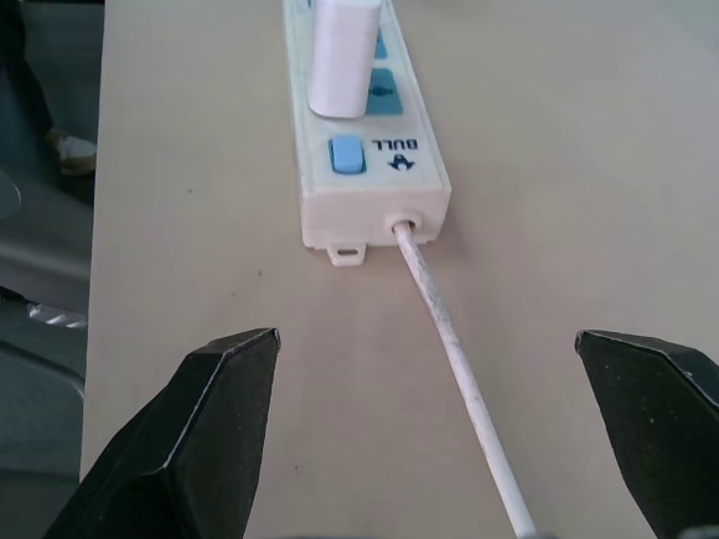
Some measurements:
Question: The blue switch located at (345, 148): how wide?
Answer: About 1.2 cm

Question: Estimate the distance between the camera and the blue switch located at (345, 148).
Answer: About 18.1 cm

Question: how far away is the power strip located at (373, 172) from the blue switch located at (345, 148)
Answer: About 1.4 cm

